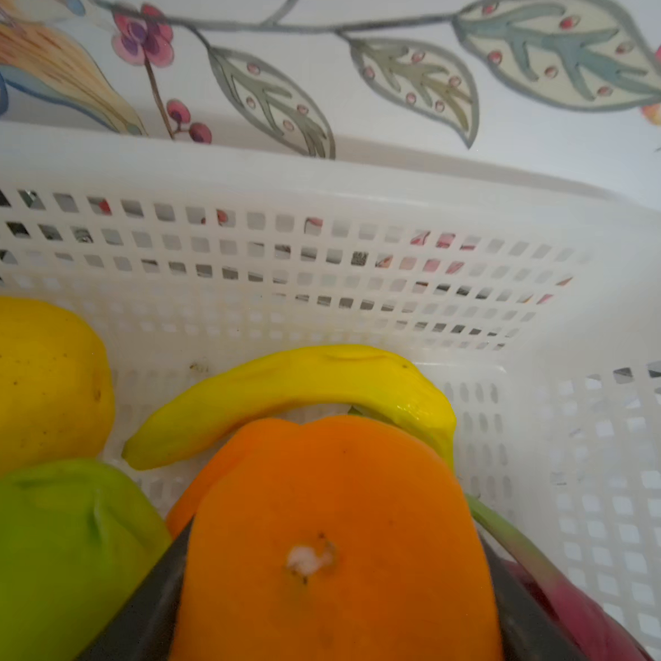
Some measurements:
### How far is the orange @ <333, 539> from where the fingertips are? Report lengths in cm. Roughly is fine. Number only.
4

